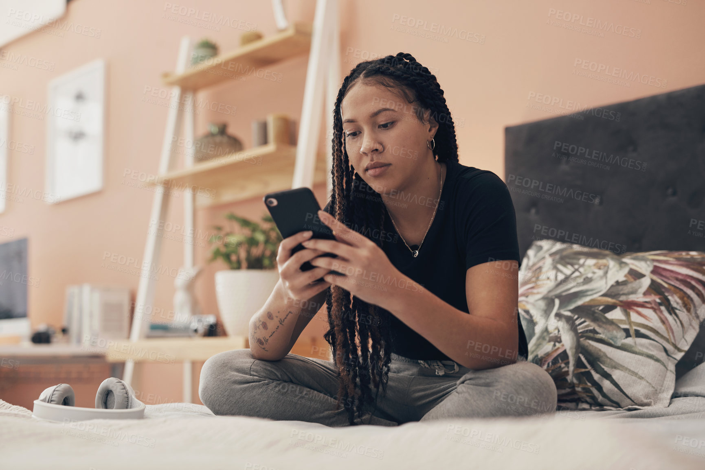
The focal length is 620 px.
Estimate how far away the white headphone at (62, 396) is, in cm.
95.8
